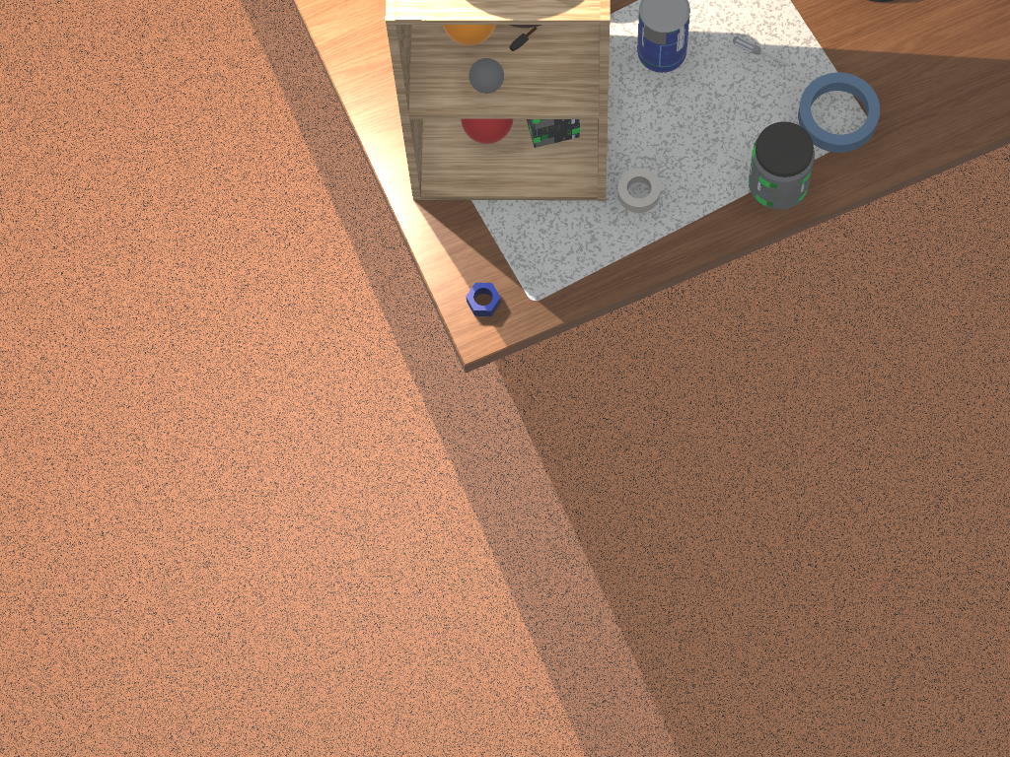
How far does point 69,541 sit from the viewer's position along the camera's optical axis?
406.5cm

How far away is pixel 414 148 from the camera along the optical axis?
3.140m

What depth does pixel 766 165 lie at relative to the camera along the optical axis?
3.150 metres

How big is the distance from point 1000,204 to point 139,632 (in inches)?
63.10

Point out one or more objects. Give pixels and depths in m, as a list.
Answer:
- screwdriver [753, 47]: 3.319 m
- jar [781, 166]: 3.149 m

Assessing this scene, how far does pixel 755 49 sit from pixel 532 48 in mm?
398

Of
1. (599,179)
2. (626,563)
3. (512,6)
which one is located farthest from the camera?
(626,563)

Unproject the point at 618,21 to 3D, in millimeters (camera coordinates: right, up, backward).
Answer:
(153, 480, -3353)

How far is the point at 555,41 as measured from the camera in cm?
306.2

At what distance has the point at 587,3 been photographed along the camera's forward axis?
110.51 inches

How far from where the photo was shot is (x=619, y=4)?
3.362m

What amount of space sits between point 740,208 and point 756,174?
0.247 feet

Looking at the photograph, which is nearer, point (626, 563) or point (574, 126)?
point (574, 126)

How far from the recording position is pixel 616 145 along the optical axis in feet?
10.794

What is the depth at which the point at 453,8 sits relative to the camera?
9.218 feet

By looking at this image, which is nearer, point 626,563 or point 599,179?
point 599,179

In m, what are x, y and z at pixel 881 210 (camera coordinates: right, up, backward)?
(0.637, 0.285, -4.224)

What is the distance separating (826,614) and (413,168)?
3.974ft
